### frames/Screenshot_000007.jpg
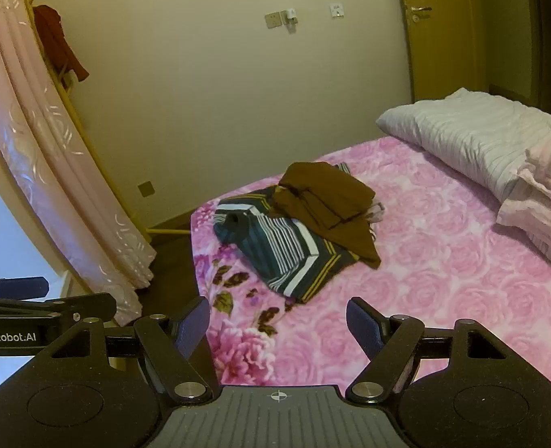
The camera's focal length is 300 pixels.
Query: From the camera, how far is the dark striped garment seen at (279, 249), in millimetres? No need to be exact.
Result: 690 mm.
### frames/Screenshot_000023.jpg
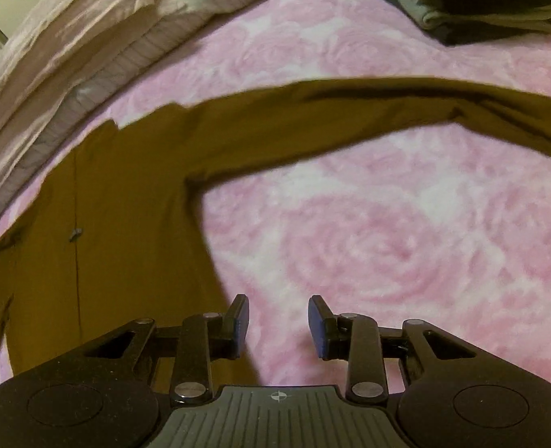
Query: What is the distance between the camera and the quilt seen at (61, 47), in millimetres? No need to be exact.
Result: 357 mm.
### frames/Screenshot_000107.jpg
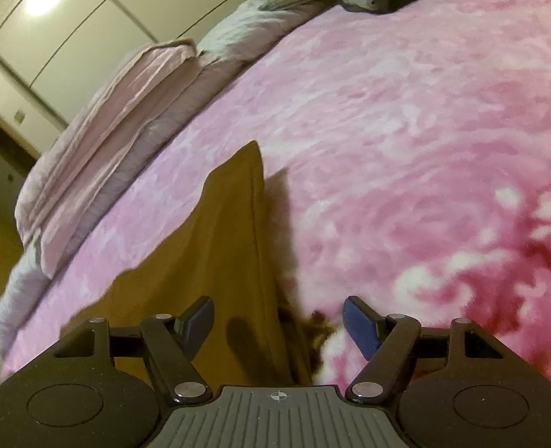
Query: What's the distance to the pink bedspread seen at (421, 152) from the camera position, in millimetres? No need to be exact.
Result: 228 mm.
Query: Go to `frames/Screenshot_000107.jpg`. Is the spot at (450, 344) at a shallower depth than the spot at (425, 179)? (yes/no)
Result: Yes.
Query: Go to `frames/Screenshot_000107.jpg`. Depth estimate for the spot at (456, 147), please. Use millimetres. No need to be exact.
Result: 206 mm.
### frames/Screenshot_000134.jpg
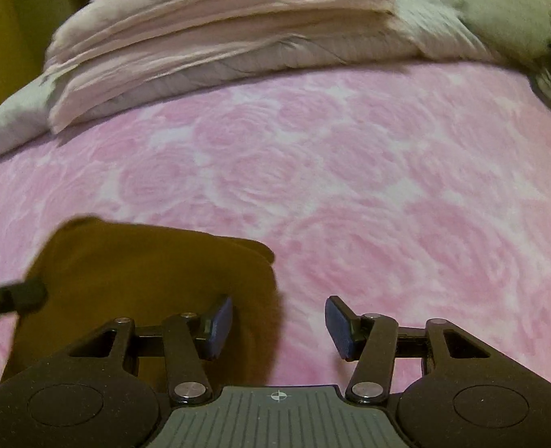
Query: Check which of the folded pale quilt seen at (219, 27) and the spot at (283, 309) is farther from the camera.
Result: The folded pale quilt seen at (219, 27).
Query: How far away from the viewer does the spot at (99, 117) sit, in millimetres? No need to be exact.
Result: 555 mm.
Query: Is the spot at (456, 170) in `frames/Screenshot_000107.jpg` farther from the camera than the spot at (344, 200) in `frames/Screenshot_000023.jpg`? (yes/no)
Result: No.
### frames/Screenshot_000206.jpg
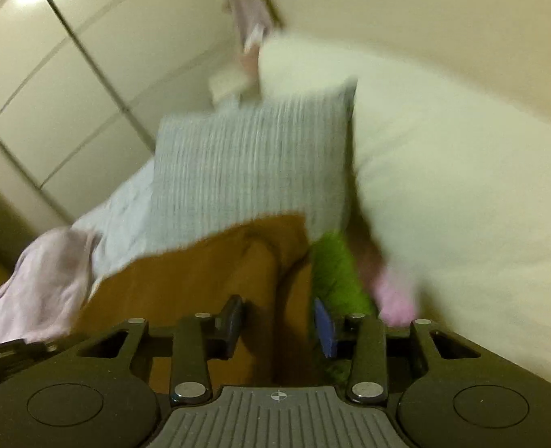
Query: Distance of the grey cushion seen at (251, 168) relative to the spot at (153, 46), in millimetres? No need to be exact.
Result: 1593 mm.
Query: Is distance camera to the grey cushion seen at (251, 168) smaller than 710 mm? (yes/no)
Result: Yes.
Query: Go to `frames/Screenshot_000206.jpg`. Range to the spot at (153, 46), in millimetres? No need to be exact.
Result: 1490 mm.
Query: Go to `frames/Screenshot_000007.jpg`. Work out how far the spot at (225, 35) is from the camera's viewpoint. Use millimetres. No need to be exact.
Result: 1342 mm.
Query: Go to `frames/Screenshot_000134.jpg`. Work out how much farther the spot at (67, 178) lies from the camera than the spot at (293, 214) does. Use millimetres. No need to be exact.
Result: 123 mm.
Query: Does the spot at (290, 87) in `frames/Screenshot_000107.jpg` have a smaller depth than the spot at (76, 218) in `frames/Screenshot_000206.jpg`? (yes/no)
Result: Yes.
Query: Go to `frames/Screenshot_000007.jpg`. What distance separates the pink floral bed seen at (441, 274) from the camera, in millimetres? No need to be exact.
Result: 577 mm.
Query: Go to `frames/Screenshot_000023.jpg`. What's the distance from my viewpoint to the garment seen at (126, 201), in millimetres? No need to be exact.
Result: 353 mm.
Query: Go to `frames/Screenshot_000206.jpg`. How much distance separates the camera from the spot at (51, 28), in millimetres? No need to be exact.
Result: 1165 mm.
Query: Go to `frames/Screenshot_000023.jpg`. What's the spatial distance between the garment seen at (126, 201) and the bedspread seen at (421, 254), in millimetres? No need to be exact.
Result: 336 mm.
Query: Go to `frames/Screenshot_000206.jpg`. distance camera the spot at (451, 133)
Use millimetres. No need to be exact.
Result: 240 mm.
